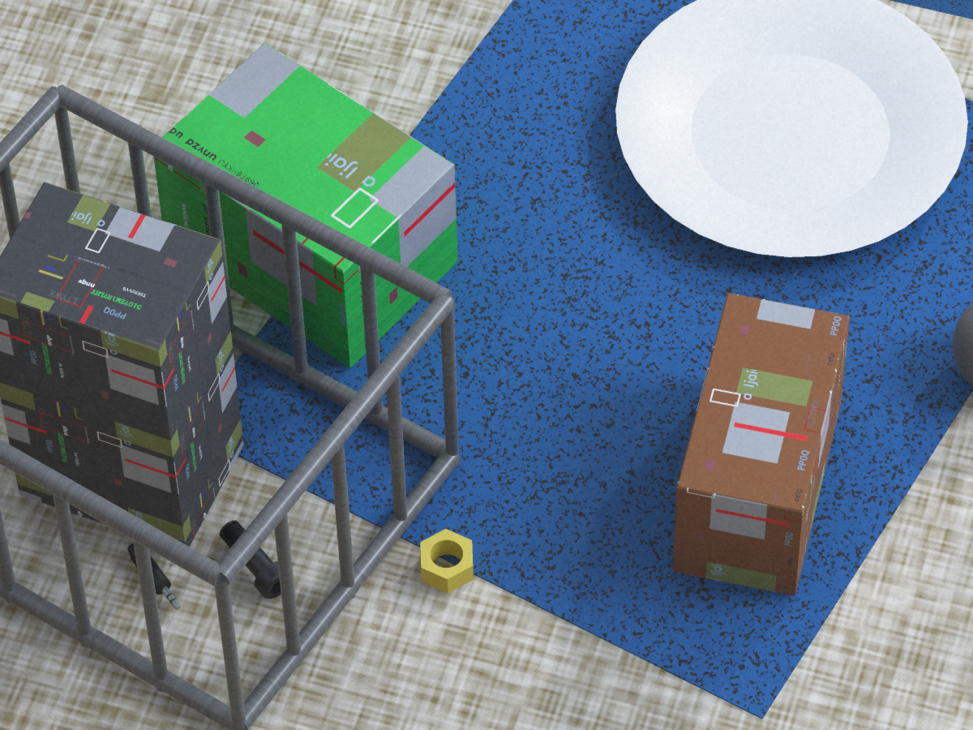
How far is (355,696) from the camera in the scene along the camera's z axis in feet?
6.635

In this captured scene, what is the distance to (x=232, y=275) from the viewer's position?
2149 millimetres

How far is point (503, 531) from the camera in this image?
207.4 cm

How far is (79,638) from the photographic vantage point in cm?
203.1

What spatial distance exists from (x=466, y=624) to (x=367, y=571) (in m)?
0.056

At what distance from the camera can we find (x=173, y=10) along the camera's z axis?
7.451ft

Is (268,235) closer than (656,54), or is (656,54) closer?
(268,235)

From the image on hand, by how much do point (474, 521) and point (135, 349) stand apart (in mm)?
232

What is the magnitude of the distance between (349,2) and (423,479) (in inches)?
12.78

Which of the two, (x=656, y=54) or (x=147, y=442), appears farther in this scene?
(x=656, y=54)

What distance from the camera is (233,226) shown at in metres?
2.110

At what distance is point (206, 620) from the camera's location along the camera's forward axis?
2.048 meters

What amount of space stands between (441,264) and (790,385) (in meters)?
0.223

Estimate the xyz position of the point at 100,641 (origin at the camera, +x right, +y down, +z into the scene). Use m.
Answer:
(-0.189, 0.136, 2.027)

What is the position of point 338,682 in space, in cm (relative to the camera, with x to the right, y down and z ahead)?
(-7.2, 15.5, 202.7)

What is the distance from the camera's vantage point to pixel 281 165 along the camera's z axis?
2100mm
